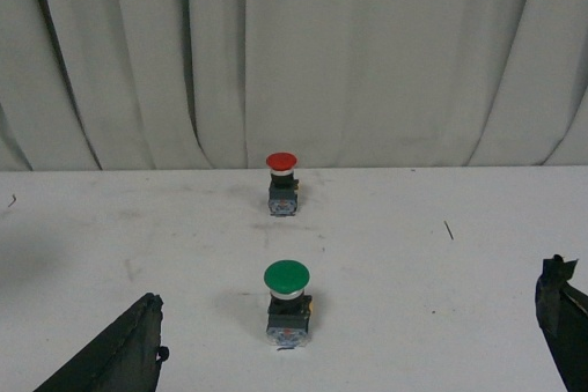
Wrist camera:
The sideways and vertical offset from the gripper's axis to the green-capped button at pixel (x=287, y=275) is 0.6 in to the left and 7.3 in down.
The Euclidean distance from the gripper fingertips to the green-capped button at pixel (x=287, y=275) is 11.5 in.
